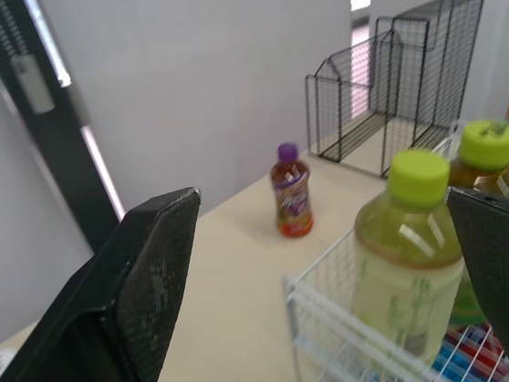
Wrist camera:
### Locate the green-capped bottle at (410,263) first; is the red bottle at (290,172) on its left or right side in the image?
left

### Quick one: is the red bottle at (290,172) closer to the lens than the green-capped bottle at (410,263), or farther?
farther

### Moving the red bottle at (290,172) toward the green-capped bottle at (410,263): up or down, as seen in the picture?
down

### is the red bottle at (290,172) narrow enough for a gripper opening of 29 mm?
no

